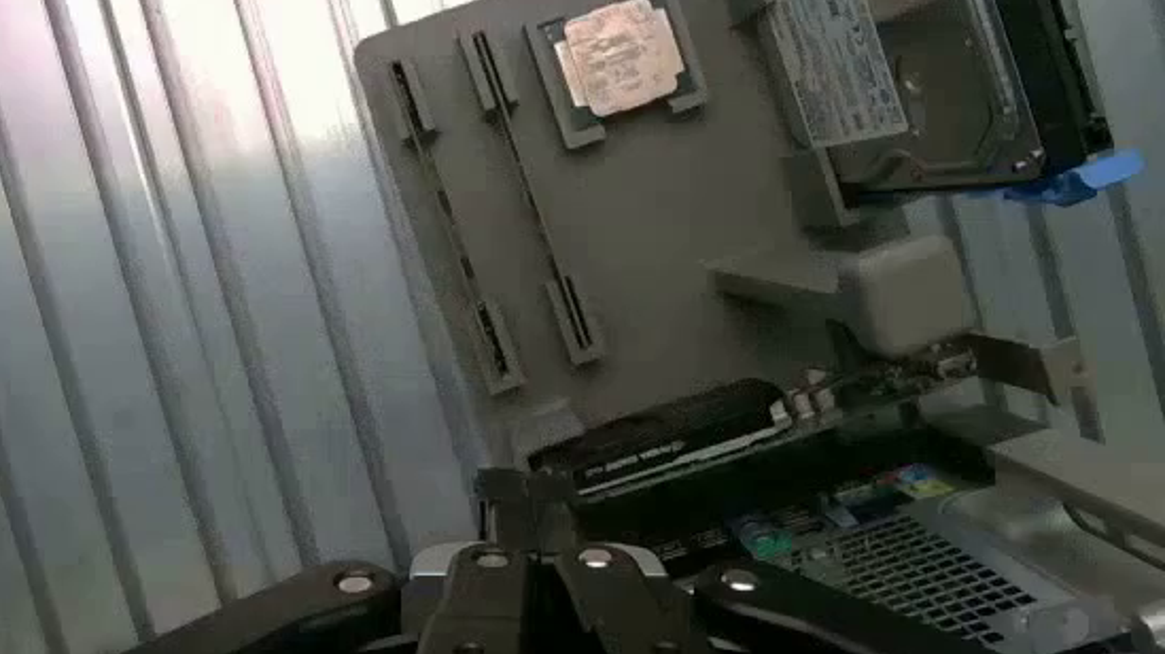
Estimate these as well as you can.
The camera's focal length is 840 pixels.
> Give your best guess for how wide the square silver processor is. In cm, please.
Approx. 4.8 centimeters
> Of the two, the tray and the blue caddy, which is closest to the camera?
The blue caddy
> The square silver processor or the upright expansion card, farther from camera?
The square silver processor
